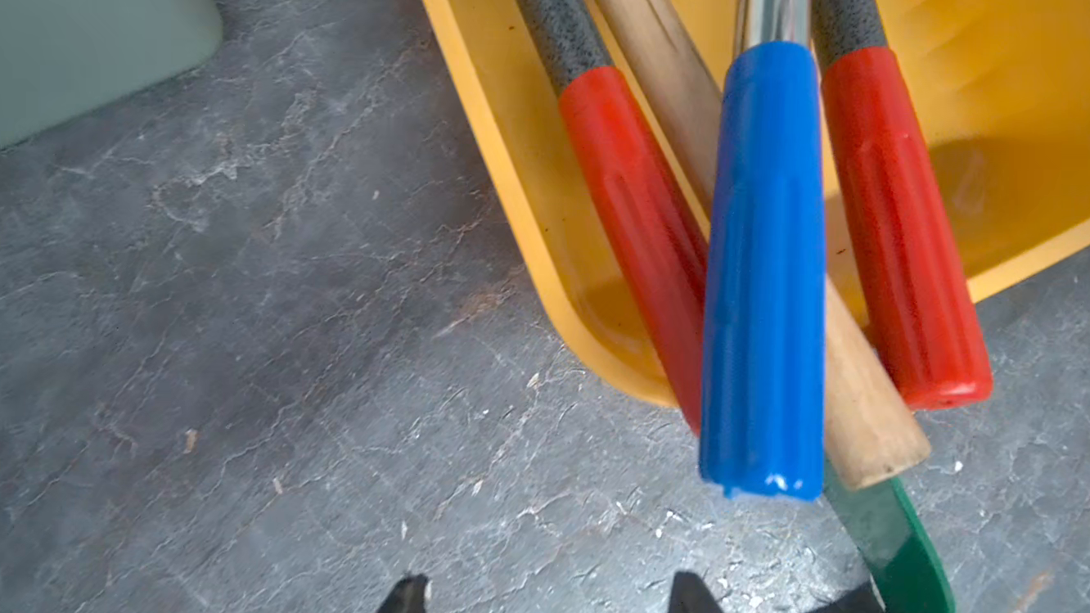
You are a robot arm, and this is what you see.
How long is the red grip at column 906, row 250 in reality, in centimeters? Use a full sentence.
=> The estimated length of the red grip at column 906, row 250 is 11.3 cm.
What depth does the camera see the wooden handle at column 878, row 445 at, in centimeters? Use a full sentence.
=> The camera is separated from the wooden handle at column 878, row 445 by 14.6 cm.
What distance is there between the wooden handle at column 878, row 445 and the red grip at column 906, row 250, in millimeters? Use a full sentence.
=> The vector from the wooden handle at column 878, row 445 to the red grip at column 906, row 250 has a length of 56 mm.
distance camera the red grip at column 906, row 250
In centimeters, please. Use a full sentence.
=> The camera sees the red grip at column 906, row 250 at a depth of 16.2 cm.
